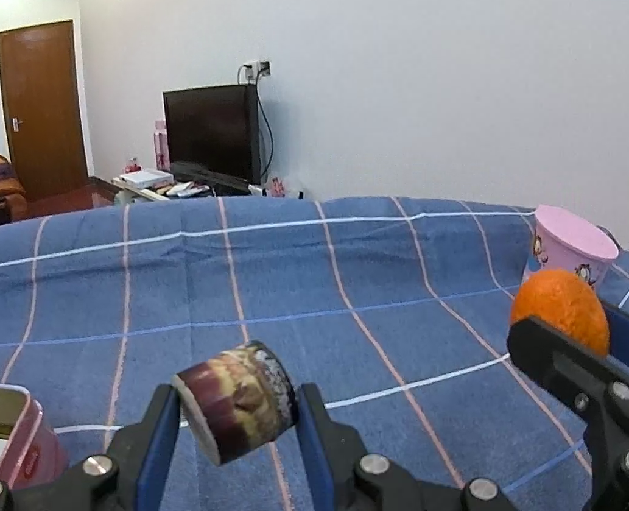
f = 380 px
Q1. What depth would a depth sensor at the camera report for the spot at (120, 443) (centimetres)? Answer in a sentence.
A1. The camera is separated from the spot at (120, 443) by 7.4 centimetres.

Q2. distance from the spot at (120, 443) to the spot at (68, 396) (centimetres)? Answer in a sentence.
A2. The straight-line distance between the spot at (120, 443) and the spot at (68, 396) is 15.3 centimetres.

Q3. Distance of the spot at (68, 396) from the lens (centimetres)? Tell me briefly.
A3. The depth of the spot at (68, 396) is 18.0 centimetres.

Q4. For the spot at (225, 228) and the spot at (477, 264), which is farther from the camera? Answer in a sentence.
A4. Looking at the spot at (225, 228) and the spot at (477, 264), the one further back is the spot at (477, 264).

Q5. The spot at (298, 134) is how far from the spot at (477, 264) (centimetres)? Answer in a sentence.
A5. Going straight from the spot at (477, 264) to the spot at (298, 134) covers 126.0 centimetres.

